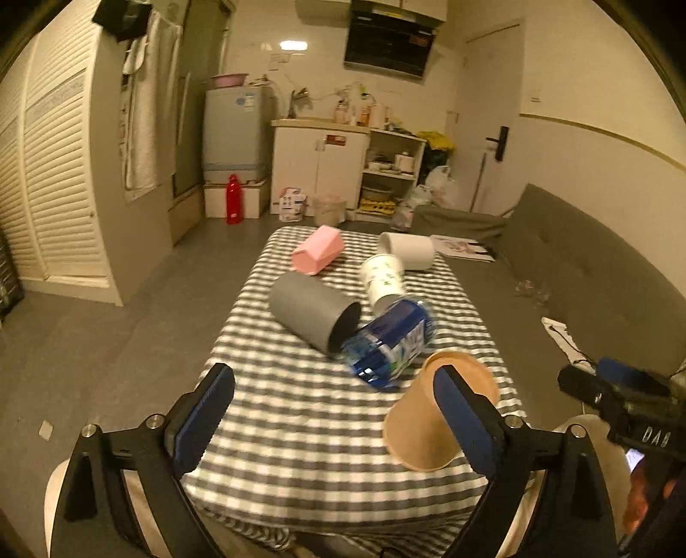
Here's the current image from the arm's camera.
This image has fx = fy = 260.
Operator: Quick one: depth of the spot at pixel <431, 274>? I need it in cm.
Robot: 50.4cm
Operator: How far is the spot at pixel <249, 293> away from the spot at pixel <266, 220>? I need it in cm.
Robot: 174.5cm
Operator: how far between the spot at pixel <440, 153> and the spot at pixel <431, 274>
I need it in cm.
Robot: 195.9cm
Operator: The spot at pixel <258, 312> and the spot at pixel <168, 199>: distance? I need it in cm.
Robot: 144.3cm
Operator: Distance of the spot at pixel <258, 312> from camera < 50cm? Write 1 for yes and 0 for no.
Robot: 1
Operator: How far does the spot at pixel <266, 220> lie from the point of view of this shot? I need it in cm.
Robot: 198.2cm
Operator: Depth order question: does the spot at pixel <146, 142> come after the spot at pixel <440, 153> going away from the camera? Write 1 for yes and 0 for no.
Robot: 0
